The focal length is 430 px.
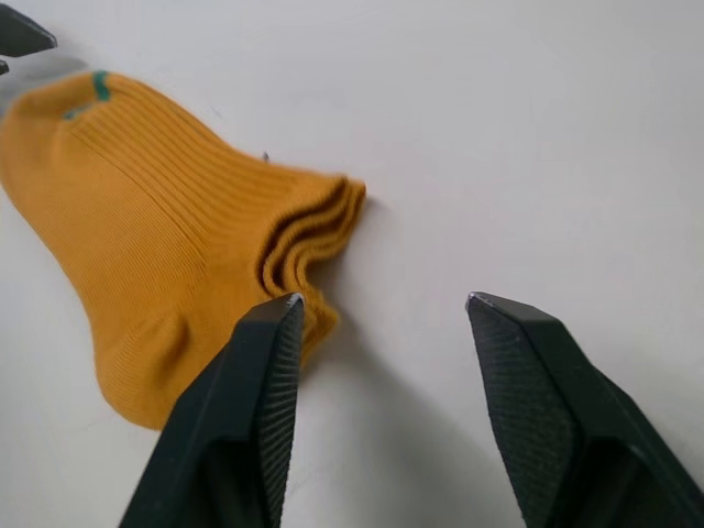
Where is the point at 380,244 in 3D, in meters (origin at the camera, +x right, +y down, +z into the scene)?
(0.010, -0.006, 0.148)

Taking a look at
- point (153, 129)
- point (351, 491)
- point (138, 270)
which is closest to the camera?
point (351, 491)

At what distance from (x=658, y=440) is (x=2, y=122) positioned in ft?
0.887

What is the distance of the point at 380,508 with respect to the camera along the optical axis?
10.5 cm

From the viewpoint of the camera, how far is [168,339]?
5.03 inches

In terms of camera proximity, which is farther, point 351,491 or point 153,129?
point 153,129

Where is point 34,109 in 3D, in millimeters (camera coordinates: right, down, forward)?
(-152, -73, 204)

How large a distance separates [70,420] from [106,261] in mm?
57

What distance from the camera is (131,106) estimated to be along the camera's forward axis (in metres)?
0.203

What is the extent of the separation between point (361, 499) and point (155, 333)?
3.02 inches

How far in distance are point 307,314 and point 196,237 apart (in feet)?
0.201

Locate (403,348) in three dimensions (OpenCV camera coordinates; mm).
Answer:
(16, 26, 129)

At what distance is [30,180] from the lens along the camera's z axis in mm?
189

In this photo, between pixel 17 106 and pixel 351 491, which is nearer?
pixel 351 491

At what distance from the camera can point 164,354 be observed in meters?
0.126

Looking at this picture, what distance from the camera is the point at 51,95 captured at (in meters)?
0.206

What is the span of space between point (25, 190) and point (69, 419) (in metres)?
0.110

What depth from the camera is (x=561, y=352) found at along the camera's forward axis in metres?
0.067

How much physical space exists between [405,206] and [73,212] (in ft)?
0.453

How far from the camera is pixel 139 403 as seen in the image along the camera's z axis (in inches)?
4.92

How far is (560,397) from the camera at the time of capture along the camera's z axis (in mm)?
60

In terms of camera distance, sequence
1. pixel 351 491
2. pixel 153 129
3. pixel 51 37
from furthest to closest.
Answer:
pixel 51 37 > pixel 153 129 > pixel 351 491

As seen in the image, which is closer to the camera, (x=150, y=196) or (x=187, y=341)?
(x=187, y=341)
